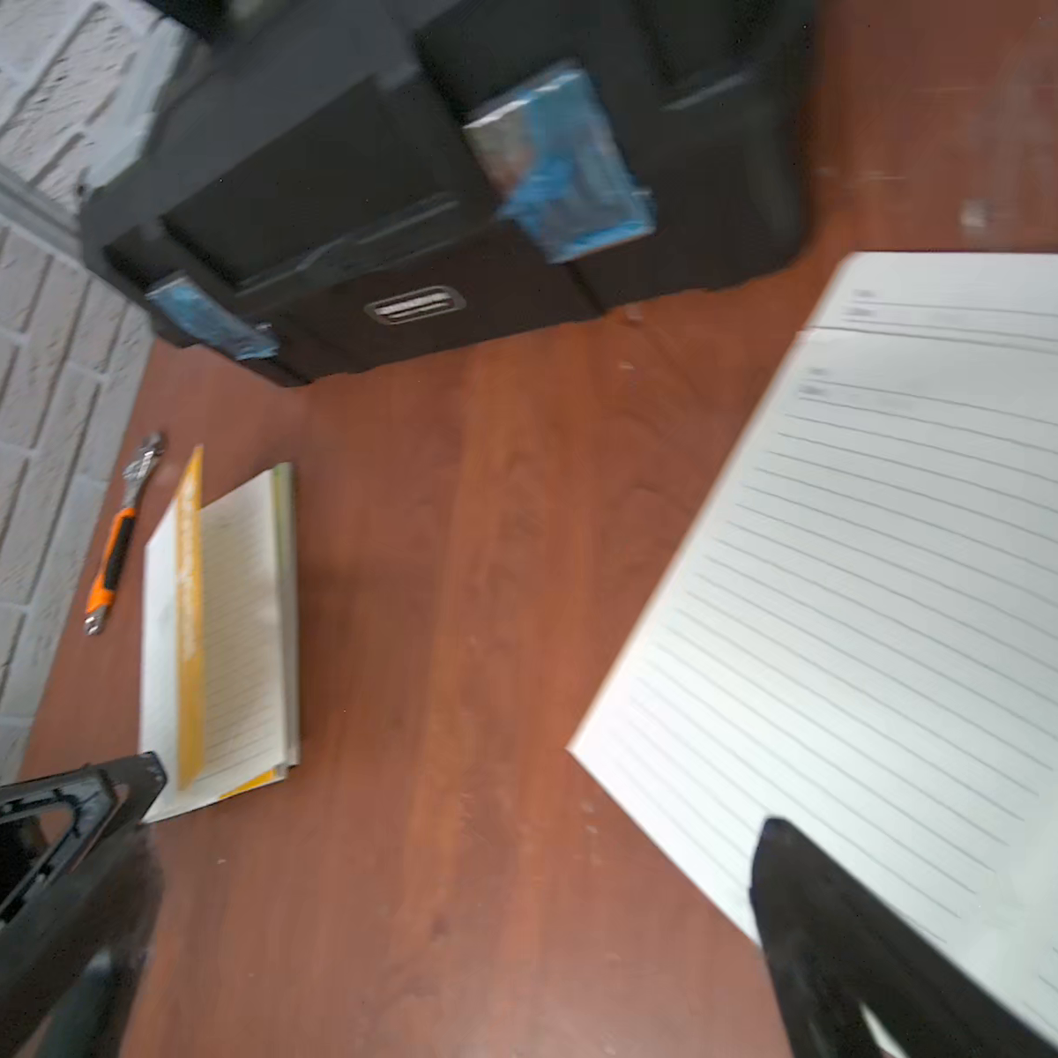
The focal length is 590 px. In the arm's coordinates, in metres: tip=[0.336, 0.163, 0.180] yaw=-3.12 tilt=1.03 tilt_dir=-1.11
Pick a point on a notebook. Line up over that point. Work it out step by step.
Notebook: at (220, 626)
Where the gripper would land: (724, 829)
Error right in the picture ≈ -0.312 m
Error up in the picture ≈ 0.113 m
Picture right, in the arm's axes = (cos(yaw), sin(yaw)) = (cos(-3.12), sin(-3.12)) = (-1.000, -0.022)
Picture up, in the arm's axes = (-sin(yaw), cos(yaw)) = (0.022, -1.000)
Move = error right · picture right + error up · picture up = -0.312 · (-1.000, -0.022) + 0.113 · (0.022, -1.000) = (0.314, -0.106) m
Target = tip + move = (0.336, 0.163) + (0.314, -0.106) = (0.650, 0.057) m
Length of the move = √(0.314² + (-0.106)²) = 0.331 m
Lined up to begin with (within 0.02 m)? 0.331 ≥ 0.02, so no
